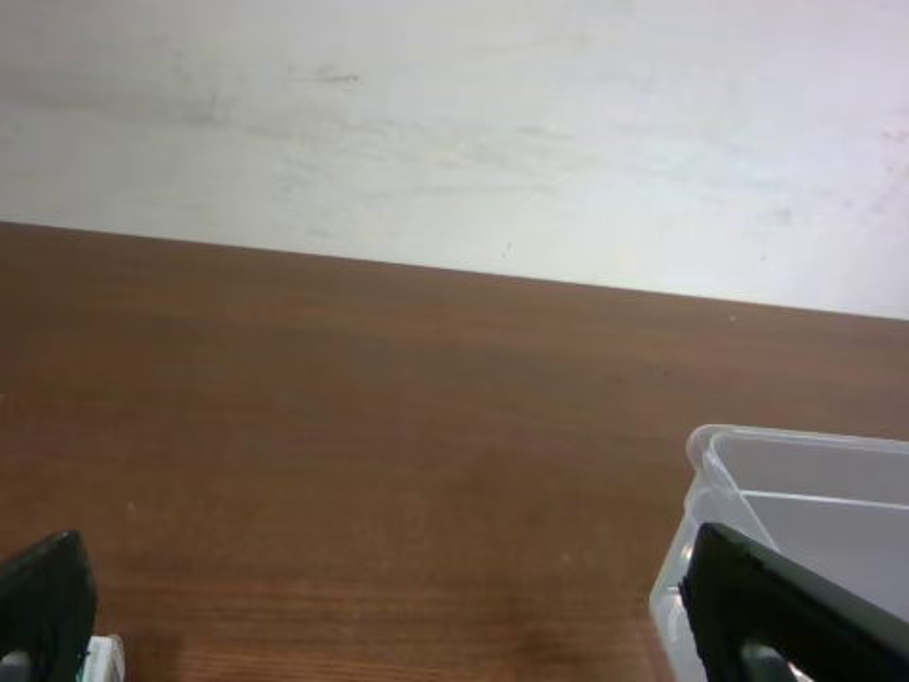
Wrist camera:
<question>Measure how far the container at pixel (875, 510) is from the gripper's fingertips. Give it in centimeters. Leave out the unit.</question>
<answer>30.5</answer>
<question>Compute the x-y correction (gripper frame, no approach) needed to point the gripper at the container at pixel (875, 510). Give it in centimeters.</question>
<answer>22.9 to the right / 12.8 down</answer>
